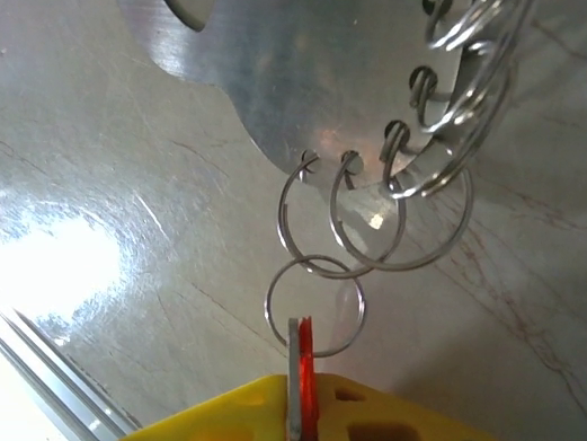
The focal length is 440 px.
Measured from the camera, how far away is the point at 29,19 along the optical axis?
0.12m

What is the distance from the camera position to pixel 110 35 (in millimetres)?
103

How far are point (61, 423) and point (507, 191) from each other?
26.4cm

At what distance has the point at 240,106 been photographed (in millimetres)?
89

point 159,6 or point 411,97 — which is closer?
point 411,97

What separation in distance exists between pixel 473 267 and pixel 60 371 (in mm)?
210

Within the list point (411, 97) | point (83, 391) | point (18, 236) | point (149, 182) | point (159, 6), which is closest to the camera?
point (411, 97)

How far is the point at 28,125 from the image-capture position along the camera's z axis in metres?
0.14

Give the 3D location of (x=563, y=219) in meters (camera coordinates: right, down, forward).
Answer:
(0.038, 0.000, 0.062)

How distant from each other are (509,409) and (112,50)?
0.372 feet

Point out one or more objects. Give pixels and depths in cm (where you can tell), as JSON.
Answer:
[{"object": "small ring", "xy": [314, 305]}, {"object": "keys", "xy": [300, 394], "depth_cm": 7.4}]

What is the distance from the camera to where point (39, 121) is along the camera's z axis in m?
0.14

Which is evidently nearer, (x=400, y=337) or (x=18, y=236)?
(x=400, y=337)

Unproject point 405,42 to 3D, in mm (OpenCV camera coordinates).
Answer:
(17, -26, 66)

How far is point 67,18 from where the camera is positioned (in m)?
0.11

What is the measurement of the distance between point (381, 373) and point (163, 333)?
2.97 inches

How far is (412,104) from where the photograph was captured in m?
0.07

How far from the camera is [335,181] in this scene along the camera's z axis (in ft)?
0.26
